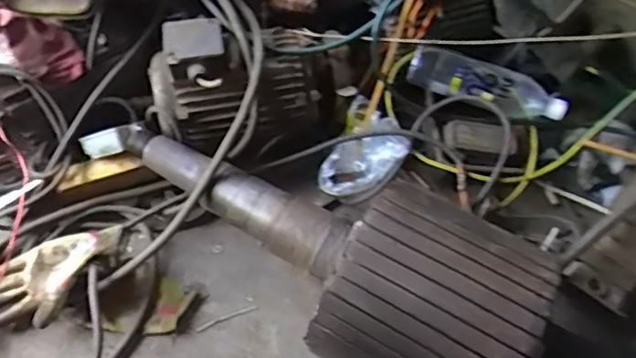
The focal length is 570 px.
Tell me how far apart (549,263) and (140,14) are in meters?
0.72

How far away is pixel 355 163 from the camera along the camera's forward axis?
86.3 cm

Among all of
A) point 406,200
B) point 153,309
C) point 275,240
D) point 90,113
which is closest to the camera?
point 406,200

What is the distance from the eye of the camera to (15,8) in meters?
0.83

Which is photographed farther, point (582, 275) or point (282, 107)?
point (282, 107)

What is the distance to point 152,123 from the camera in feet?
2.76

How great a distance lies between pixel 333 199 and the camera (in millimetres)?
884

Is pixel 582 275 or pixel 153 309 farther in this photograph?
pixel 153 309

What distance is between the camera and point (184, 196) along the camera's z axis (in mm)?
854

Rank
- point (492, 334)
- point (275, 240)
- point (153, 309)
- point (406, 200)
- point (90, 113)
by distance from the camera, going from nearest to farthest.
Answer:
point (492, 334), point (406, 200), point (275, 240), point (153, 309), point (90, 113)

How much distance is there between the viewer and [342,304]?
1.955 feet

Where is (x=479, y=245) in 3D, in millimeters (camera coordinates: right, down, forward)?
(172, 70, 604)

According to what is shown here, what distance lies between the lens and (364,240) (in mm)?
604

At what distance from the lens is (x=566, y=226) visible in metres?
0.84

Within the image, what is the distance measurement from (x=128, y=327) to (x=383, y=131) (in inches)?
18.13

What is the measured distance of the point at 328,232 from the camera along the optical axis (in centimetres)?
69.4

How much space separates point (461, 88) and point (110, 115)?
0.54 metres

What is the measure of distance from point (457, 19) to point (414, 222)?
16.72 inches

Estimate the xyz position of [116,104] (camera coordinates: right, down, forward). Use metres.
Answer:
(-0.311, -0.115, 0.876)

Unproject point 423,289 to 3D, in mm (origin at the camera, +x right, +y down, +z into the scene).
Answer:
(107, 112, 576)

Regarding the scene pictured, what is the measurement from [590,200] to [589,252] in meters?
0.19

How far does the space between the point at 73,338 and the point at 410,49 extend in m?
0.63

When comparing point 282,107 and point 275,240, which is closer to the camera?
point 275,240
